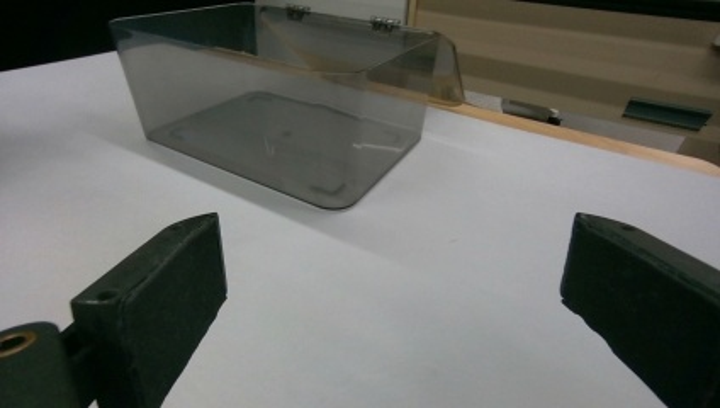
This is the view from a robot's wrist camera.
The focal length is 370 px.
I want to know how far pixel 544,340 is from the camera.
approximately 18.7 cm
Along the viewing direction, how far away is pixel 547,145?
approximately 37.5 cm
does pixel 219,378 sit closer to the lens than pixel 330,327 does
yep
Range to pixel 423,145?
approximately 36.1 cm
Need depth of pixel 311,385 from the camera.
approximately 16.3 cm
